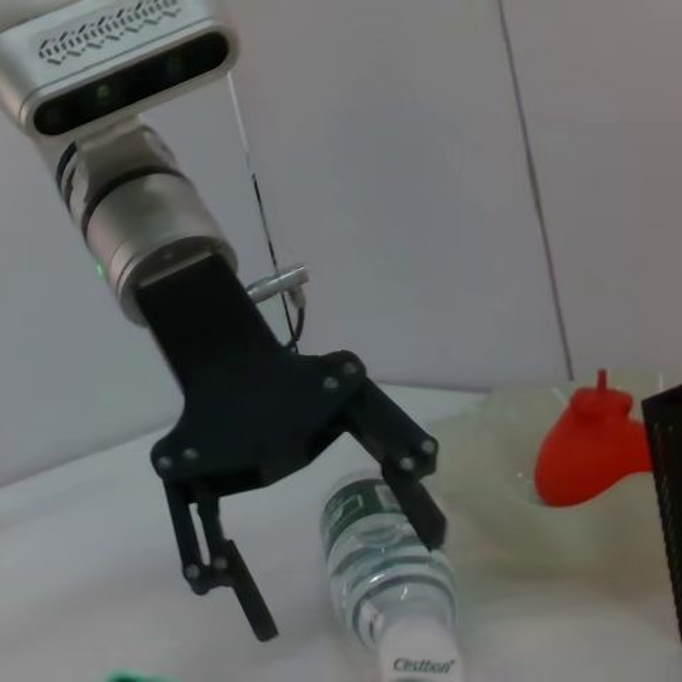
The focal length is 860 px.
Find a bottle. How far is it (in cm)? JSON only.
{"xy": [397, 598], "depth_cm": 37.7}
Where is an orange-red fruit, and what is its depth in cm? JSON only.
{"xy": [586, 452], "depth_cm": 48.3}
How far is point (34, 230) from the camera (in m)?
0.916
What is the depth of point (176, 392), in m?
1.008
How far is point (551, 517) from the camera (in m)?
0.432
